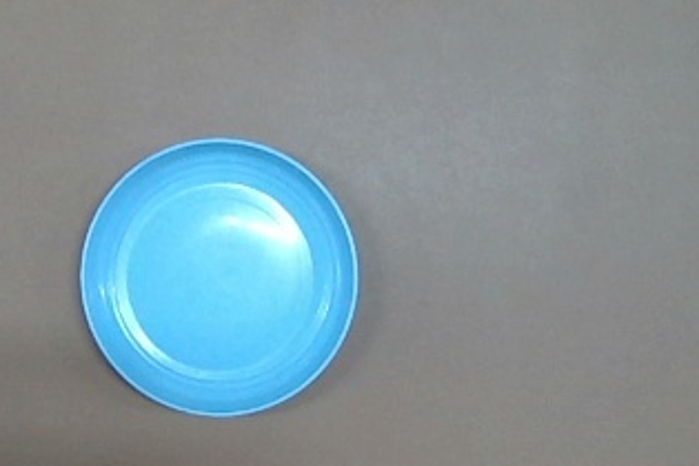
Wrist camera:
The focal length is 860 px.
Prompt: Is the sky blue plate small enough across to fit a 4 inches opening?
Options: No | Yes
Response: No

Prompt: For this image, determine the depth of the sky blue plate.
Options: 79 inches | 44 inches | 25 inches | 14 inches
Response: 25 inches

